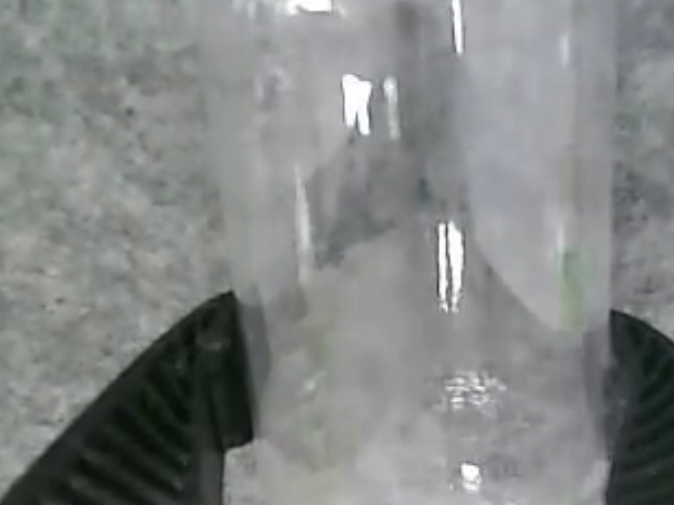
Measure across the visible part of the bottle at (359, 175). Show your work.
Physical size ≈ 5.1 cm
Endpoints: (216, 175), (609, 175)
Size in pixels = 609 − 216 = 393 px
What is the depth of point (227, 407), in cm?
11.3
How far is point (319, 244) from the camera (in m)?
0.123
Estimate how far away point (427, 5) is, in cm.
11.3
